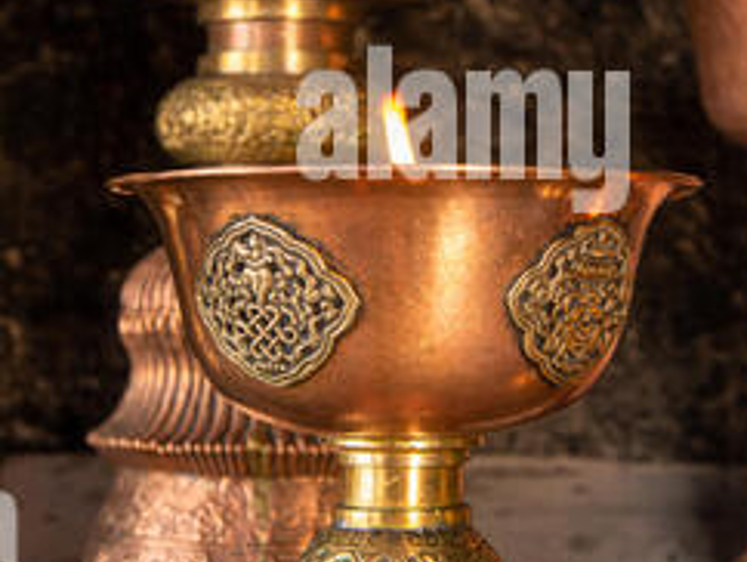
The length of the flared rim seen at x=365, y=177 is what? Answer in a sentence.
The longest side of the flared rim seen at x=365, y=177 is approximately 0.203 m.
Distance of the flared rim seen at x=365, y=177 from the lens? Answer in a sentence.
The flared rim seen at x=365, y=177 has a depth from the camera of 1.077 m.
